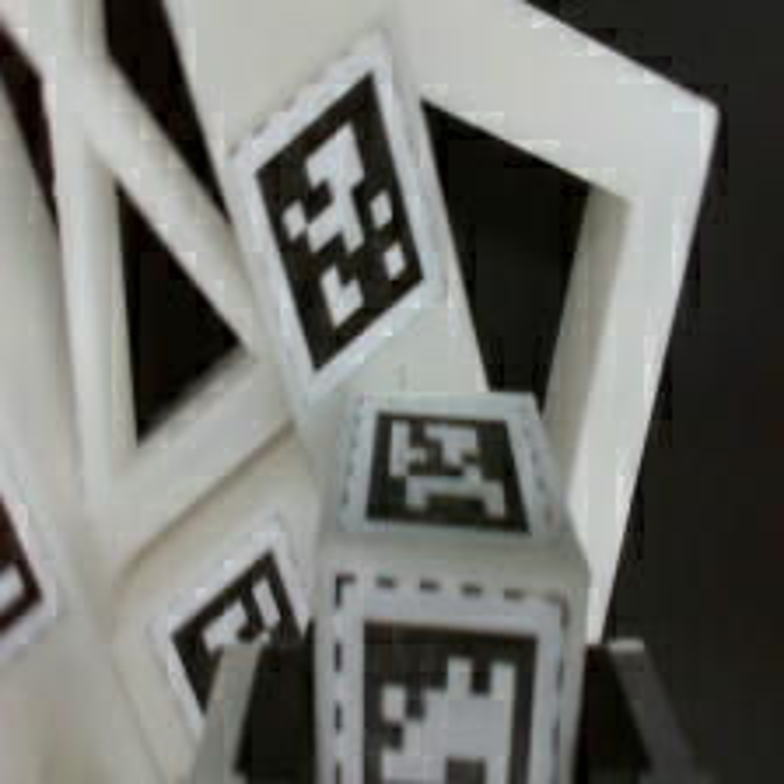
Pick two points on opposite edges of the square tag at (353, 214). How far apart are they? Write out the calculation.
Physical size ≈ 2.6 cm
Endpoints: (254, 236), (421, 200)
Size in pixels = √((421 − 254)² + (236 − 200)²) = 171 px
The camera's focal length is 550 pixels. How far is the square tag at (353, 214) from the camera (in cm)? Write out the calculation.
Depth = focal length × physical size / size in pixels = 550 × 2.6 / 171 = 8.4 cm
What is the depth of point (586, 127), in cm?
15.5
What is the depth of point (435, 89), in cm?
15.1
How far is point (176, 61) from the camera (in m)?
0.17
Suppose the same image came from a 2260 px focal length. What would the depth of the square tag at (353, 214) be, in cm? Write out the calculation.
Depth = focal length × physical size / size in pixels = 2260 × 2.6 / 171 = 34.4 cm
